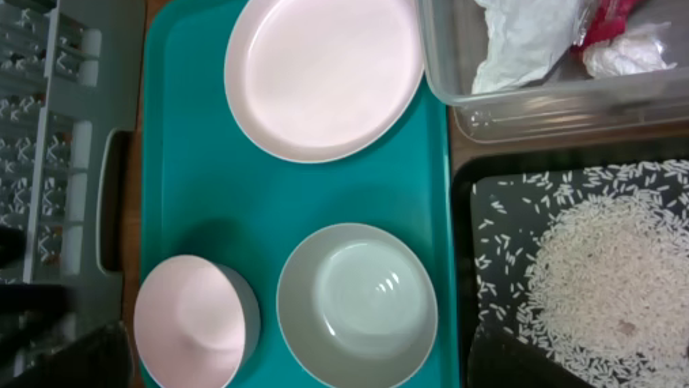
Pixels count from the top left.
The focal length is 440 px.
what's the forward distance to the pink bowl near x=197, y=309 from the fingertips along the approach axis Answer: approximately 10.2 in
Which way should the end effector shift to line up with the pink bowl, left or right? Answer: left
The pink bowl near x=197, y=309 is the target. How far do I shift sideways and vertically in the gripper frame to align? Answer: 3.8 in left and 8.3 in down
